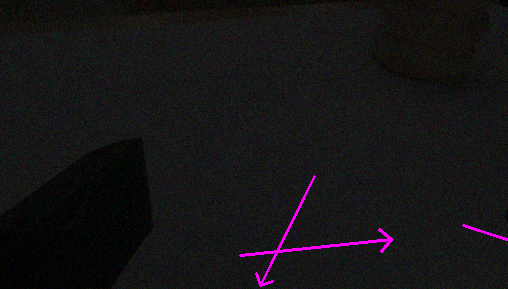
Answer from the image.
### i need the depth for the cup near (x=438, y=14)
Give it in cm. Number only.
30.6

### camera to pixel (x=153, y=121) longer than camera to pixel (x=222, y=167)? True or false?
true

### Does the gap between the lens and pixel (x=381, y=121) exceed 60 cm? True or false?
false

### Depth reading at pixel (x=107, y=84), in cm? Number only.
30.0

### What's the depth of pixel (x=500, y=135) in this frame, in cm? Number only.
27.2

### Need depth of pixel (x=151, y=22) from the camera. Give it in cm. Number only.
46.1

